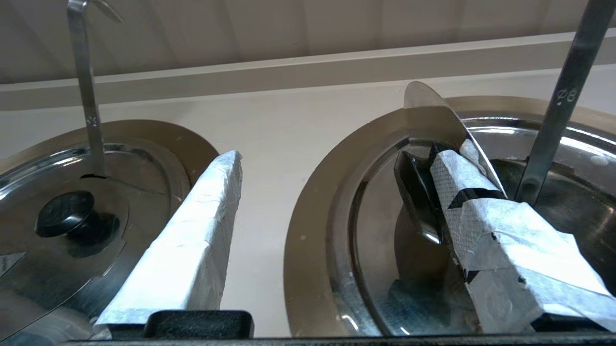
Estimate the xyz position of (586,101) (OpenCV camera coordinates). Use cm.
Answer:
(24.1, -6.4, 26.8)

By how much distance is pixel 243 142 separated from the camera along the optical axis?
296 mm

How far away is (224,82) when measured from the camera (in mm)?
350

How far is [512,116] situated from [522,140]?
2.3 centimetres

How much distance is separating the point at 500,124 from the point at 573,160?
0.057 m

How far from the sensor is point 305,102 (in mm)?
326

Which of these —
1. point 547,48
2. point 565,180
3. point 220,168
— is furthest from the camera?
point 547,48

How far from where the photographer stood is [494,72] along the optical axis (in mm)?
311

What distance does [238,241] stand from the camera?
8.74 inches

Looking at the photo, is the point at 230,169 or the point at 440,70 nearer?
the point at 230,169

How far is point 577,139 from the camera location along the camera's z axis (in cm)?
23.5

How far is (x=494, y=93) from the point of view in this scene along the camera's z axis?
291mm

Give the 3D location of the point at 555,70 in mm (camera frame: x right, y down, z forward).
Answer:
(241, -102, 302)

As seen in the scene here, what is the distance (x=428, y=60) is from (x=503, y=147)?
11.8cm

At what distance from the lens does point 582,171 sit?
214mm

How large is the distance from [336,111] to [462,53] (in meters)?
0.134
